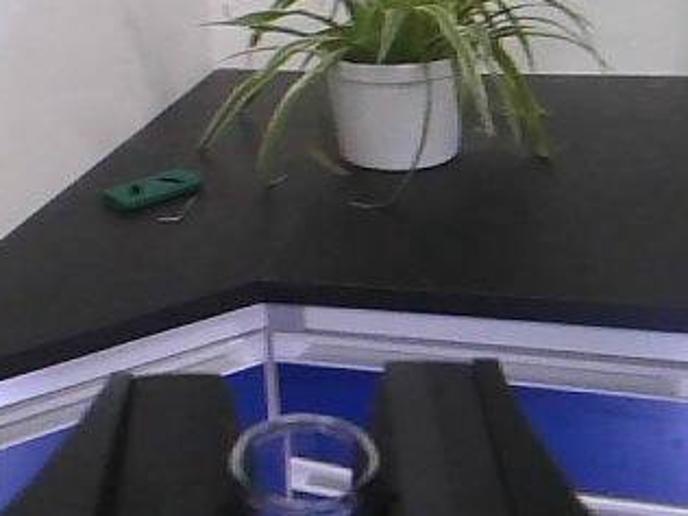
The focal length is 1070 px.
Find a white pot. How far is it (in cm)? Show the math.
Position in the image: (392, 109)
Edges: (334, 116), (458, 116)
Size in the image = 458 - 334 = 124 px
Physical size ≈ 14.1 cm
Depth = focal length * physical size / size in the image = 1070 * 14.1 / 124 = 121.7 cm
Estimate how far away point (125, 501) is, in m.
0.091
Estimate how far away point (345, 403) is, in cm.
103.6
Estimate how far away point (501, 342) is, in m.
0.953
